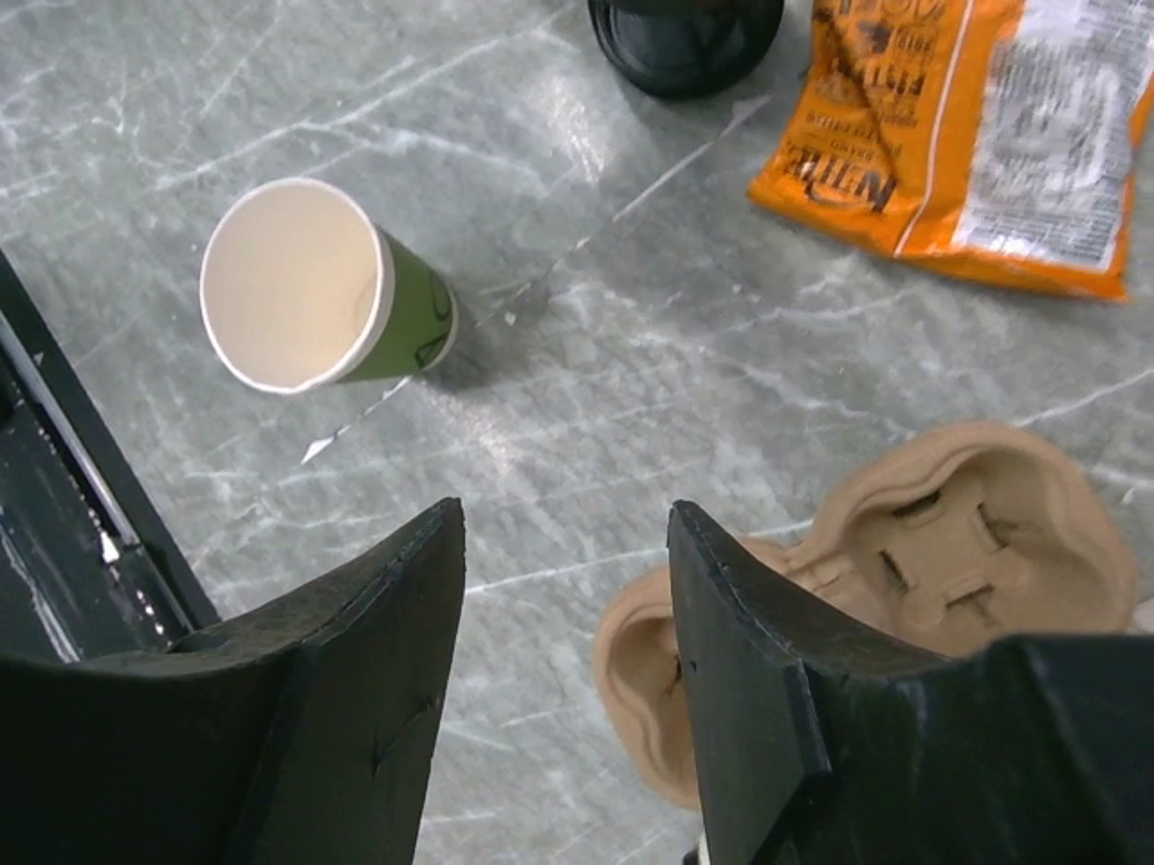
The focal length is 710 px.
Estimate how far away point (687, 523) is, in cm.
12.8
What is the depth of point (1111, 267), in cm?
29.9
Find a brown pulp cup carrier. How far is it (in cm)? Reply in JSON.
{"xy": [970, 539], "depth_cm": 31.4}
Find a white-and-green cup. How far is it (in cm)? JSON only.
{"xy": [314, 298], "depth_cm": 34.1}
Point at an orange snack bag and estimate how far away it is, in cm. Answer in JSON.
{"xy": [963, 134], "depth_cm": 31.4}
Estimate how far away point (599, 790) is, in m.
0.38
